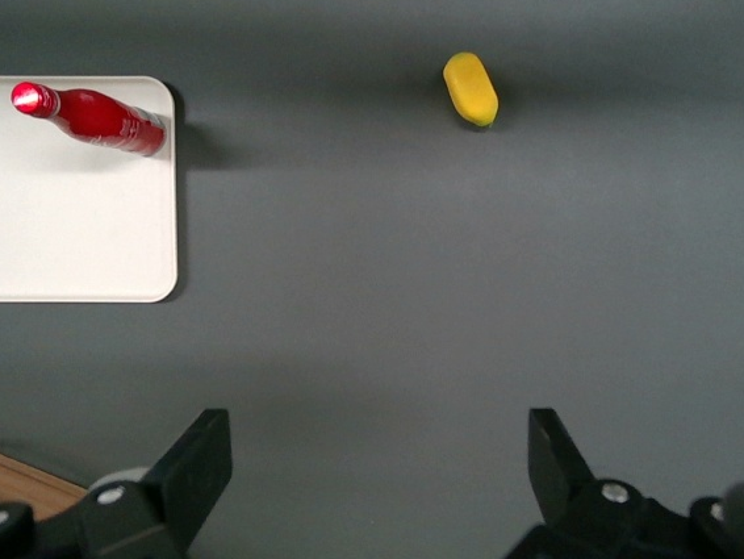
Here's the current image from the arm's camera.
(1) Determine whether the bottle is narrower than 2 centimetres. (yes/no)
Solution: no
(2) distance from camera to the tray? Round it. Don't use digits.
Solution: sixty-one centimetres
